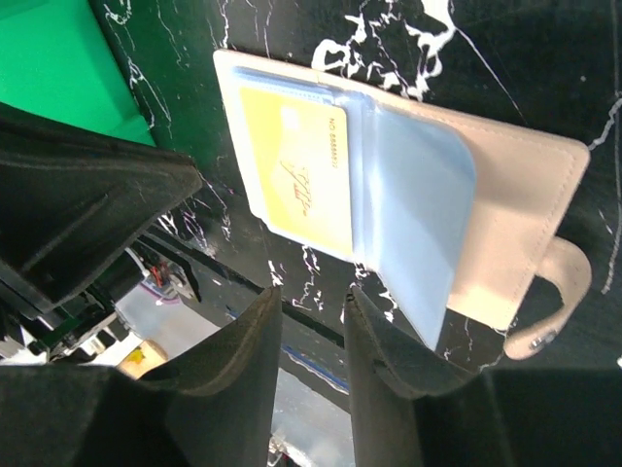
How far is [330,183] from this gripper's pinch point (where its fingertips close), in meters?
0.062

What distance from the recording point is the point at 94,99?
0.841ft

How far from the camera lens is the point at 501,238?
163mm

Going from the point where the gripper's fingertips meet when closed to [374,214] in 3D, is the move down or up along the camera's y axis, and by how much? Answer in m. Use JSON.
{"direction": "up", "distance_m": 0.029}

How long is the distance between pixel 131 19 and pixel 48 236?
136 mm

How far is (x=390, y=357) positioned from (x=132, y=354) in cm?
94.7

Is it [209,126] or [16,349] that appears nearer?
[16,349]

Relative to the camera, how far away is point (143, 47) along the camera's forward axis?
236 millimetres

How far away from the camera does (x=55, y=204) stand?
0.154 m

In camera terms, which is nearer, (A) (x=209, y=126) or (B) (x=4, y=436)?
(B) (x=4, y=436)

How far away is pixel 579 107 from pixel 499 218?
4.8cm

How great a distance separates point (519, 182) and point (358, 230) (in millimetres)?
80

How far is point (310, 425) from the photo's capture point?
0.555 meters

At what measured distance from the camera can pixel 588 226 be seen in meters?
0.143

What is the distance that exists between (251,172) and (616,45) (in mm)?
164

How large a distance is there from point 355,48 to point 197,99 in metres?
0.114

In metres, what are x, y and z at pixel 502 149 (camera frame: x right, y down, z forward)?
(0.064, -0.028, 0.140)

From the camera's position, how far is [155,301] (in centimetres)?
61.6

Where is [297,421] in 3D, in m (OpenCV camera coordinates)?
(-0.018, 0.261, 0.580)

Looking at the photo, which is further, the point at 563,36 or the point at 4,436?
the point at 563,36

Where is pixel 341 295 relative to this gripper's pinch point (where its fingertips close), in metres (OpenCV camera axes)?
(0.020, 0.020, 0.131)

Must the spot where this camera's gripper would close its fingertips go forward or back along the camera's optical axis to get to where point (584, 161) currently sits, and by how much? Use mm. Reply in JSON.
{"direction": "back", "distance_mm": 22}

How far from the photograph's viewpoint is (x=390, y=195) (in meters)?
0.176

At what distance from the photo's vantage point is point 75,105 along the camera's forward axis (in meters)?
0.247

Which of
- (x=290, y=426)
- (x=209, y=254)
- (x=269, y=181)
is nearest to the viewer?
(x=269, y=181)

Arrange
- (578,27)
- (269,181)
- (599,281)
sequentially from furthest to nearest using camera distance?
(269,181) → (599,281) → (578,27)

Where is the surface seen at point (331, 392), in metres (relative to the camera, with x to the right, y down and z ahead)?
(0.020, 0.155, 0.408)
